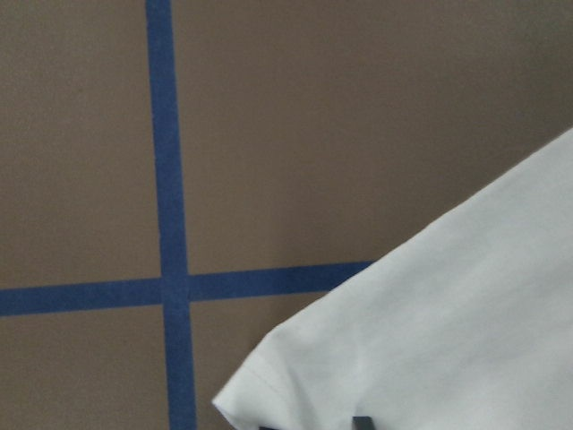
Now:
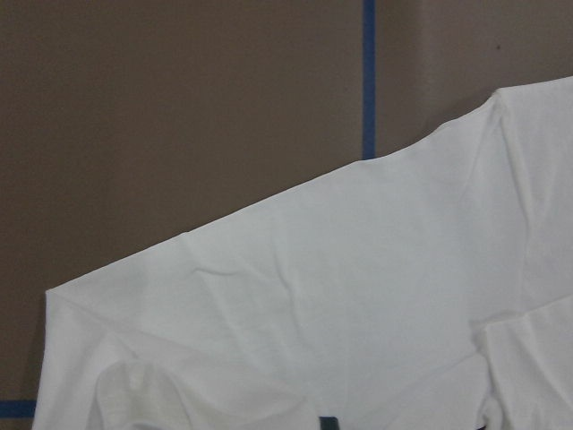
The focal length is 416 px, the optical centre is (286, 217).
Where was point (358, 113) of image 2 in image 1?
out of view
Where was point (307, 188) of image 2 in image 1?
out of view
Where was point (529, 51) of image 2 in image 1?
out of view
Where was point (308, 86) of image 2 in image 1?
out of view
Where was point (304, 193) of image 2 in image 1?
out of view
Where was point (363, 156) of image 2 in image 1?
out of view
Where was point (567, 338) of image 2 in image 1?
out of view
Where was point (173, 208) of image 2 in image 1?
out of view
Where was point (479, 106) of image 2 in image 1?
out of view
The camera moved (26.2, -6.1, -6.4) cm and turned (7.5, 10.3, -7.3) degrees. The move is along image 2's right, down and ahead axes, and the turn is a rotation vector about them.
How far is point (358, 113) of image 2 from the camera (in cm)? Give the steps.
In image 1: out of view, so can't triangulate
Depth by eye ≈ 32.2 cm
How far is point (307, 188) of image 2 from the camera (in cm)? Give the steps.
In image 1: out of view, so can't triangulate
Depth by eye ≈ 30.1 cm
